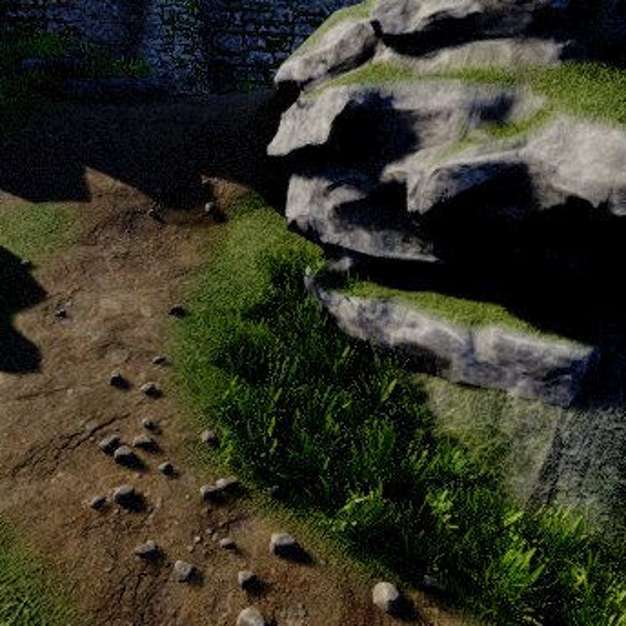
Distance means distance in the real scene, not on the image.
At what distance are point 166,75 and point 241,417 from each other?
17.4 m

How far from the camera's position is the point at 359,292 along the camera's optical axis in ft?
32.8

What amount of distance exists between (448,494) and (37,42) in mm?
18177

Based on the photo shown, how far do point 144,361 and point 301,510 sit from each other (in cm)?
350

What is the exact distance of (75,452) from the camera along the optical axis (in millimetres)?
7334

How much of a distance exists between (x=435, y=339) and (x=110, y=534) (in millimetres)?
5222

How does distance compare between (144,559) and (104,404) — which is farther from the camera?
(104,404)

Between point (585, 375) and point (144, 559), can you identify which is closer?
point (144, 559)

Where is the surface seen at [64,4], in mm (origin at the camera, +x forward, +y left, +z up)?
(21181, 9594, 11877)

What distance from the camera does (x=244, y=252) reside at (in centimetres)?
1256

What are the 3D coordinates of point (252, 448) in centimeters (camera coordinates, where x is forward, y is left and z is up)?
(813, 90, -189)

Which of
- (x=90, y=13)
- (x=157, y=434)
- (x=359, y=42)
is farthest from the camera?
(x=90, y=13)

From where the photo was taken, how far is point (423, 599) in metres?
6.83

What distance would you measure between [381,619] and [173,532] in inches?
97.8

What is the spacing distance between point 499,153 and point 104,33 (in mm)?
19858

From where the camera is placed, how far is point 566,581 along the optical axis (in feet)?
23.9

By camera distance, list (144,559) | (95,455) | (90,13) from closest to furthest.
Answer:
(144,559), (95,455), (90,13)

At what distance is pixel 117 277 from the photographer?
36.0 feet

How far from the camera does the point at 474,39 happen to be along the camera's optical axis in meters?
8.52

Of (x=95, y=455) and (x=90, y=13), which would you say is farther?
(x=90, y=13)

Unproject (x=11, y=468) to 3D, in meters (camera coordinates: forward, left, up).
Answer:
(6.90, 3.80, -1.95)

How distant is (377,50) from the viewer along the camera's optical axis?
9.69 metres

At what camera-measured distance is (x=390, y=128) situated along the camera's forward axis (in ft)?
28.5
